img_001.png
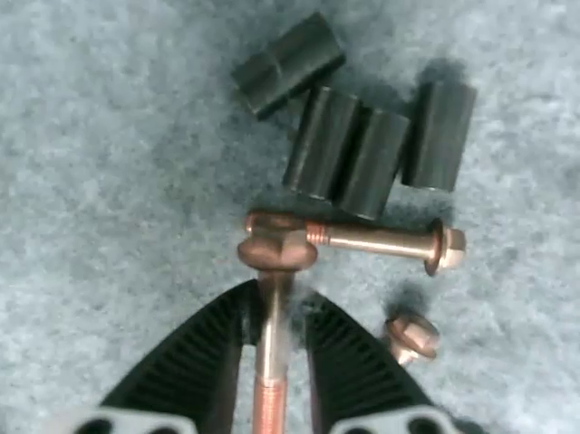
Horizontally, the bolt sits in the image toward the right.
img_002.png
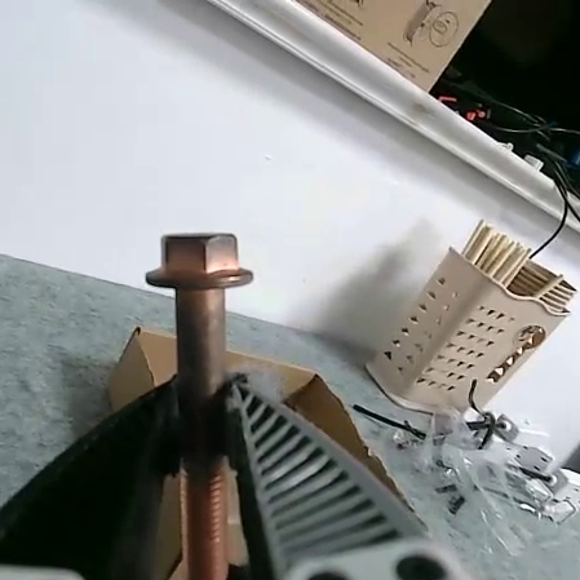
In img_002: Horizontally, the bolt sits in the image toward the left.
